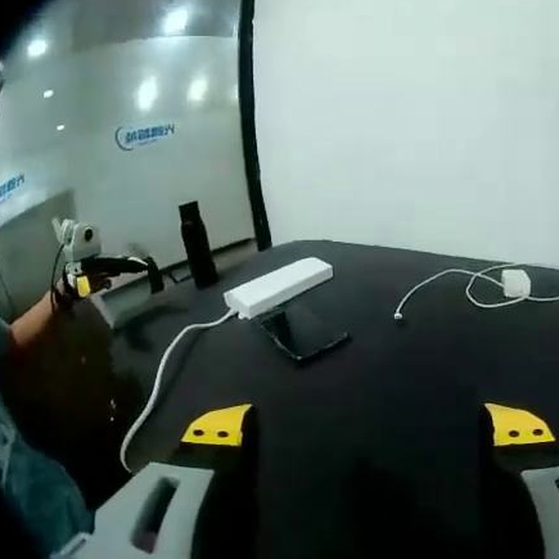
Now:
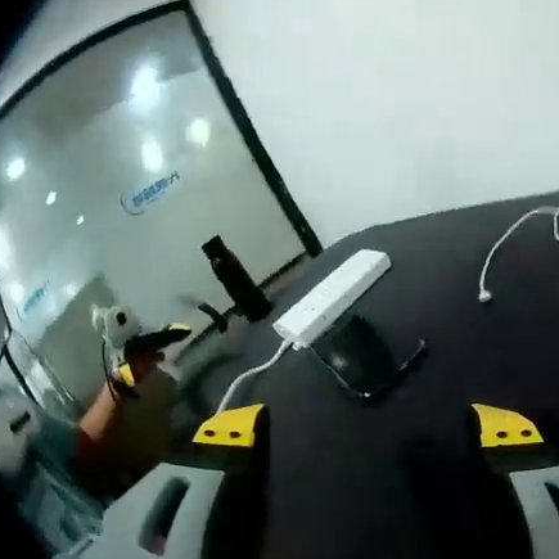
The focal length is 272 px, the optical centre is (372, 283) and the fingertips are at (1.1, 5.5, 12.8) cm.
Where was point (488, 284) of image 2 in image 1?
[403, 310]
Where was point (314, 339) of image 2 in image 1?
[258, 314]
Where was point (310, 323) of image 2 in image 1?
[259, 301]
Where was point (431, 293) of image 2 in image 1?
[358, 305]
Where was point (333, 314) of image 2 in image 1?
[278, 300]
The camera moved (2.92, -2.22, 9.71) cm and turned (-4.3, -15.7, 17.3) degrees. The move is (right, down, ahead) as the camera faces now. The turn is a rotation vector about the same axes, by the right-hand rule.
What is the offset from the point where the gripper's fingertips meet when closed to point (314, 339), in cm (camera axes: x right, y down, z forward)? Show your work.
Match in image 1: (258, 314)
Lens distortion: too large to triangulate
Estimated depth ≈ 36.1 cm
Right of the camera ≈ -8.0 cm
Down from the camera ≈ 7.8 cm
From the fingertips = (right, down, depth) − fingertips = (-8.0, 7.8, 36.1) − (1.1, 5.5, 12.8) = (-9.1, 2.3, 23.3) cm
Between the fingers? no
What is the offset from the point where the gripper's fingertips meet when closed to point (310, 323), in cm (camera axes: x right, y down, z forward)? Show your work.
Match in image 1: (259, 301)
Lens distortion: too large to triangulate
Estimated depth ≈ 35.8 cm
Right of the camera ≈ -8.4 cm
Down from the camera ≈ 5.4 cm
From the fingertips = (right, down, depth) − fingertips = (-8.4, 5.4, 35.8) − (1.1, 5.5, 12.8) = (-9.5, -0.1, 23.0) cm
Between the fingers? no
